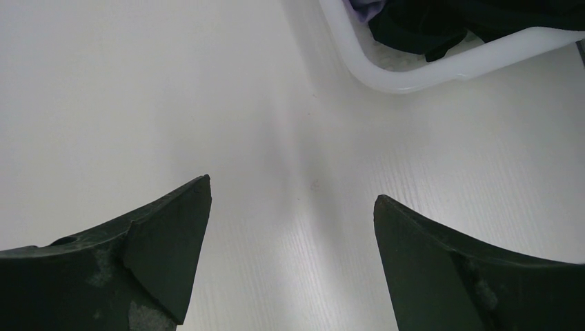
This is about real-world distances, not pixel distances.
| dist pixel (x=414, y=254) to pixel (x=473, y=172) | 22.1 centimetres |
| pixel (x=473, y=172) distance from viewpoint | 27.8 centimetres |
| sensor-to-pixel (x=134, y=168) distance | 32.7 centimetres |
| pixel (x=290, y=168) depth value | 30.2 centimetres |
| pixel (x=163, y=29) or pixel (x=452, y=299) nearer camera | Pixel (x=452, y=299) |
| pixel (x=134, y=168) to pixel (x=290, y=168) straight line | 17.4 centimetres |
| range pixel (x=294, y=76) to pixel (x=452, y=299) | 26.9 centimetres |
